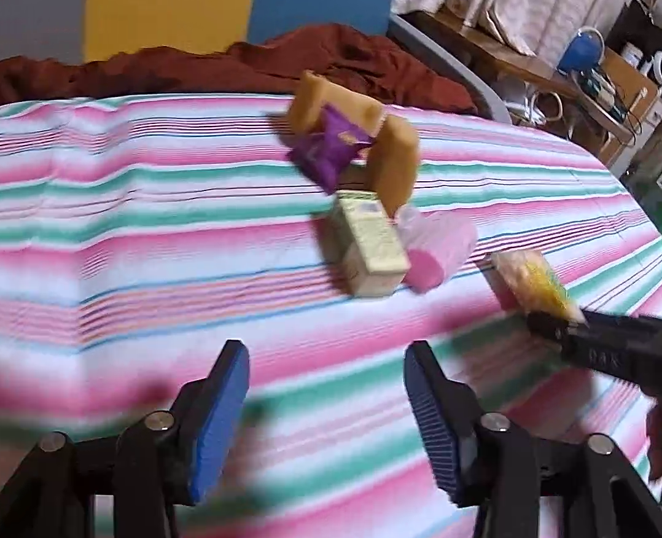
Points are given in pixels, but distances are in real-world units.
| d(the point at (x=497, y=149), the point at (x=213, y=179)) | 37.2 cm. |
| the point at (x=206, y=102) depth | 32.7 cm. |
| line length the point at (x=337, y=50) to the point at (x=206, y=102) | 27.8 cm. |
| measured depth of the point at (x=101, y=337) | 17.4 cm. |
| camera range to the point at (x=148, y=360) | 17.3 cm. |
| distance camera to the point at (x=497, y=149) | 45.0 cm. |
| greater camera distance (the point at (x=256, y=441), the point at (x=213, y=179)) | The point at (x=213, y=179). |
